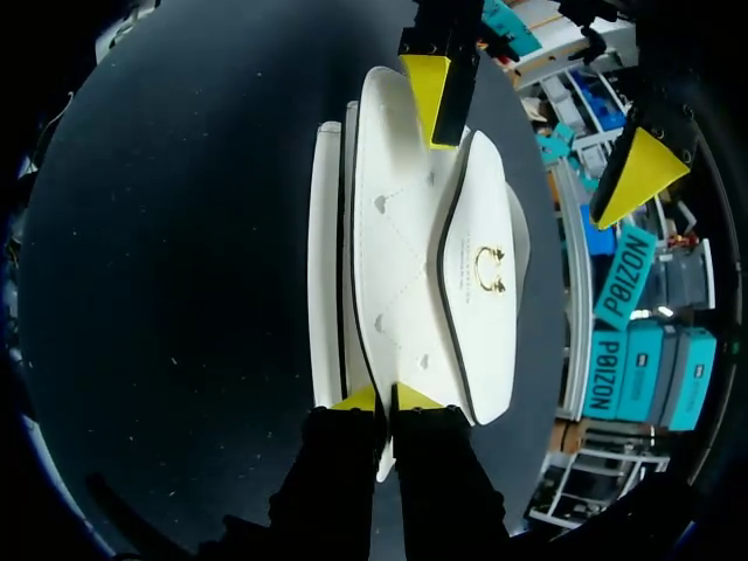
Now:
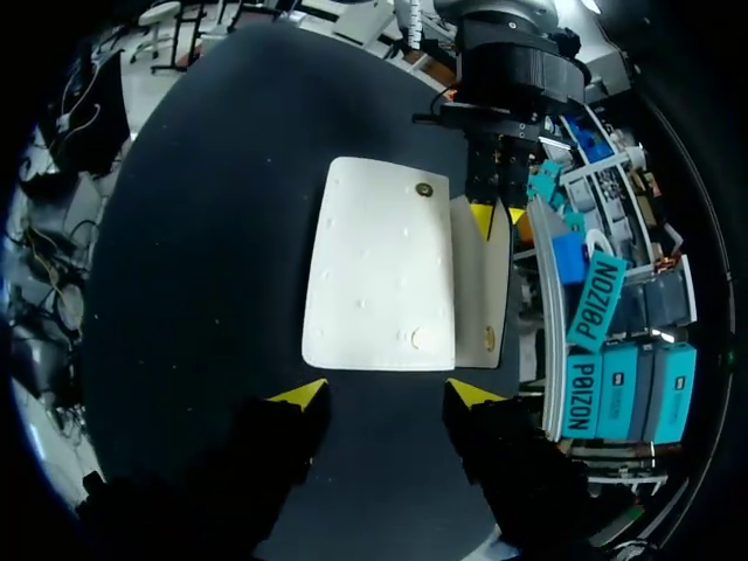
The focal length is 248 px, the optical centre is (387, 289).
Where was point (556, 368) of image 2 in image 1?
[582, 343]
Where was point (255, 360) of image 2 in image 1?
[253, 415]
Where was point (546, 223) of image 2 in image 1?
[574, 189]
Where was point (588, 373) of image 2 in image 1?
[613, 351]
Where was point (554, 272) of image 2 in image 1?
[582, 241]
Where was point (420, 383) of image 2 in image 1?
hidden
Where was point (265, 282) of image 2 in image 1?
[254, 274]
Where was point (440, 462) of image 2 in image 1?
[491, 474]
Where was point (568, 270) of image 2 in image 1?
[597, 240]
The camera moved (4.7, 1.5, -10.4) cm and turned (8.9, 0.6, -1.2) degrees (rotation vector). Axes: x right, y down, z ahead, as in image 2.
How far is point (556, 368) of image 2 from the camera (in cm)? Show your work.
Same point in image 1: (582, 343)
Lens distortion: too large to triangulate
Depth by eye ≈ 72.9 cm
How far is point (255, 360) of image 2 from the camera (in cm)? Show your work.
Same point in image 1: (253, 415)
Lens distortion: too large to triangulate
Depth by eye ≈ 19.5 cm
